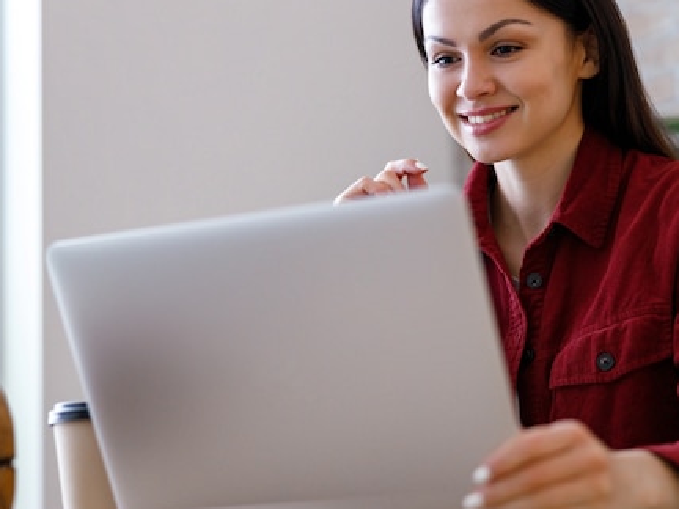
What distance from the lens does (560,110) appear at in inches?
58.8

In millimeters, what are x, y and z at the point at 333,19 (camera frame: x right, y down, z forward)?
(-13, -545, 3158)

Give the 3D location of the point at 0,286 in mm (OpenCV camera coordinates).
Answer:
(-661, 63, 2663)

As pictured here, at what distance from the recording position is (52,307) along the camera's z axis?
257 cm

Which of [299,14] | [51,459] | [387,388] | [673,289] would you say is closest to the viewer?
[387,388]

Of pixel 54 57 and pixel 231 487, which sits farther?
pixel 54 57

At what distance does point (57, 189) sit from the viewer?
264cm

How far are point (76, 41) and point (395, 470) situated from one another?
6.83 feet

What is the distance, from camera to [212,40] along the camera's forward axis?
294 centimetres

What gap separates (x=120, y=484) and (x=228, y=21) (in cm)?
221

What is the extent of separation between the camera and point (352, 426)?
2.51ft

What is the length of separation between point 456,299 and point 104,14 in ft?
7.15

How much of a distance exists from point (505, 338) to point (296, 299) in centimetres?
71

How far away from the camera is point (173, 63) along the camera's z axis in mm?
2858

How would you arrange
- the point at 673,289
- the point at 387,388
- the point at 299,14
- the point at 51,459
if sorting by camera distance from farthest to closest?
the point at 299,14 > the point at 51,459 > the point at 673,289 > the point at 387,388

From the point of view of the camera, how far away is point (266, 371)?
2.54 ft

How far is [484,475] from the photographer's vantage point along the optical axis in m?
0.68

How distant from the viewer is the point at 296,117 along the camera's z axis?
3.07 m

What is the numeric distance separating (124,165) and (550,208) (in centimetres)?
141

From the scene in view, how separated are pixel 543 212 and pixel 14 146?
1.46 metres

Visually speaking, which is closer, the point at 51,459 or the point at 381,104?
the point at 51,459

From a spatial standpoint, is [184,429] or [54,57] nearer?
[184,429]

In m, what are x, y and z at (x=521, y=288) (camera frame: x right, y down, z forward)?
(0.19, 0.04, 1.43)
